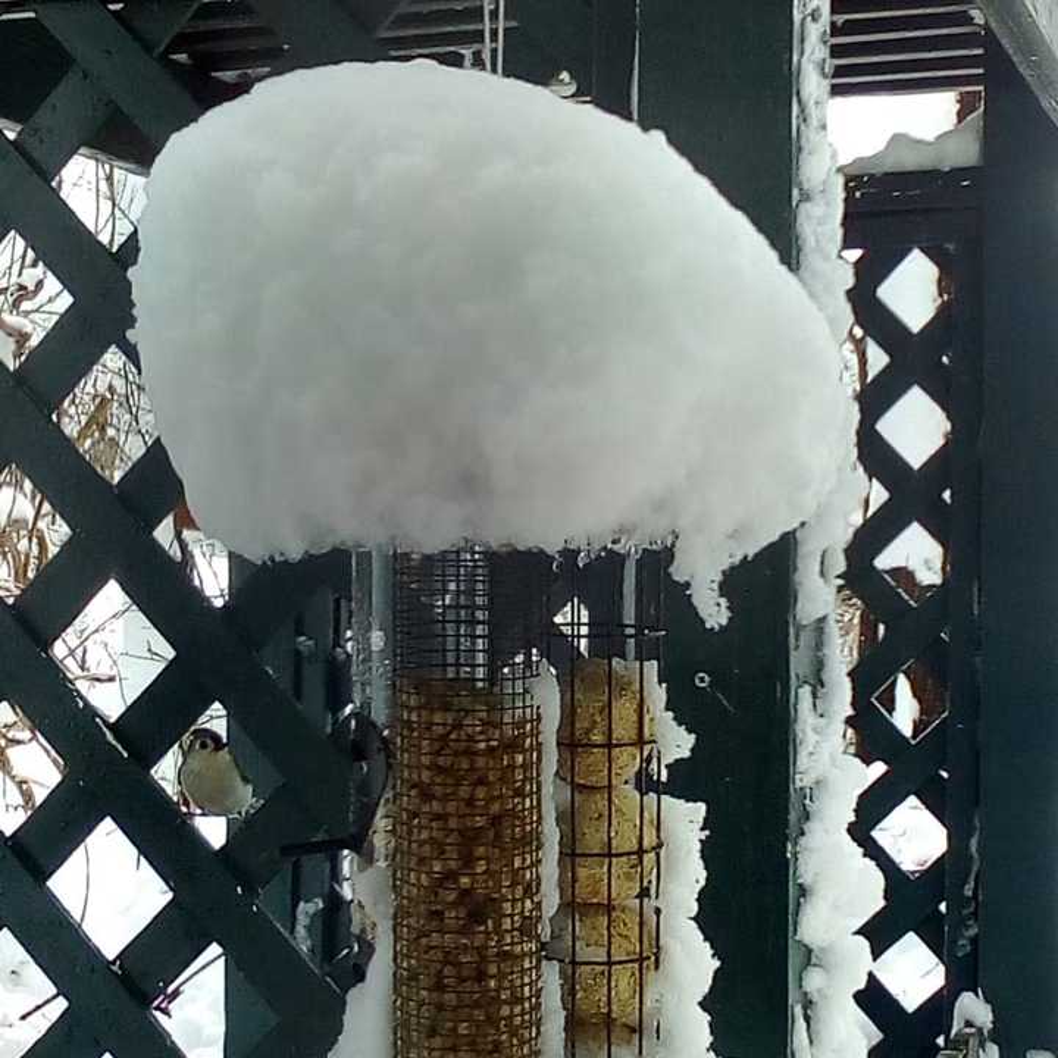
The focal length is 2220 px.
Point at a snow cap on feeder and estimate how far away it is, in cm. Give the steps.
Position in the image: (473, 326)
Opposite edges: (144, 250), (850, 420)
Apparent size = sqrt((850 - 144)^2 + (420 - 250)^2) = 726 px
Physical size ≈ 44.5 cm
Depth = focal length * physical size / apparent size = 2220 * 44.5 / 726 = 136.1 cm
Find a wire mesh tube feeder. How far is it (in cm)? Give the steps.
Position in the image: (503, 808)
Opposite edges: (516, 553), (529, 1055)
Apparent size = sqrt((529 - 516)^2 + (1055 - 553)^2) = 502 px
Physical size ≈ 37.8 cm
Depth = focal length * physical size / apparent size = 2220 * 37.8 / 502 = 167.2 cm
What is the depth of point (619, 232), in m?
1.35
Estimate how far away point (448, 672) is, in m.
1.66
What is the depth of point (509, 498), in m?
1.35
